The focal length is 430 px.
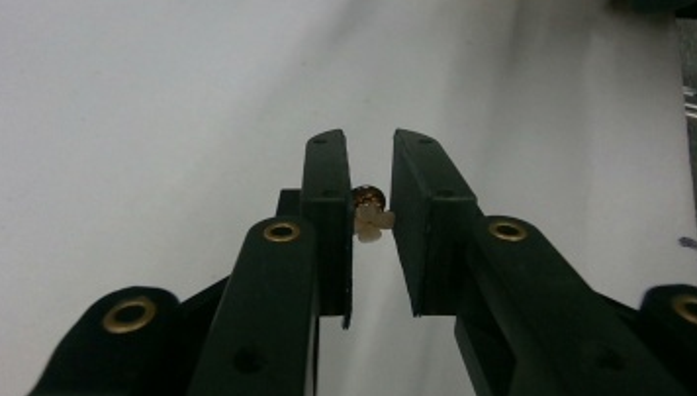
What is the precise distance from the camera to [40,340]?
13.6cm

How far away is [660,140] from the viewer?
17.1cm

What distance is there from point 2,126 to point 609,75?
0.269m

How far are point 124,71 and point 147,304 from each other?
0.172 m

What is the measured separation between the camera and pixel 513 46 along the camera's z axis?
19.9 centimetres

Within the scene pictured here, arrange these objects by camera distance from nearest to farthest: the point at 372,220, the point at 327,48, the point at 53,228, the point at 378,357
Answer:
the point at 372,220 < the point at 378,357 < the point at 53,228 < the point at 327,48

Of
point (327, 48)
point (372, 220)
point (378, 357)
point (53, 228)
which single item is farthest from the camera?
point (327, 48)

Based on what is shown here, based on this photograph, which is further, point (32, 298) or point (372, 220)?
point (32, 298)

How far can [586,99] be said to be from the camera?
0.598ft

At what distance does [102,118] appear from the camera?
182 millimetres

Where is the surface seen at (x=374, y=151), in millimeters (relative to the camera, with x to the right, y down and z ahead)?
(11, -19, 172)

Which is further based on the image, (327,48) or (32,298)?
(327,48)

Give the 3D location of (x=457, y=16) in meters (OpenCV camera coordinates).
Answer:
(0.054, -0.090, 0.210)

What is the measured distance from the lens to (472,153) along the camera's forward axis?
6.68 inches

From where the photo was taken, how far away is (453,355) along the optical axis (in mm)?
132

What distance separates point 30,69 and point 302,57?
131 mm

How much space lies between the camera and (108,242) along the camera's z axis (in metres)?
0.153

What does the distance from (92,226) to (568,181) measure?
0.591 feet

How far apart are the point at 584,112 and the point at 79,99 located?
222mm

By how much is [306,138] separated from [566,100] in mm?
112

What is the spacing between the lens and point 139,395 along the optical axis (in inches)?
1.95

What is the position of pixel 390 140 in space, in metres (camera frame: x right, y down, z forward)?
(0.017, -0.024, 0.174)
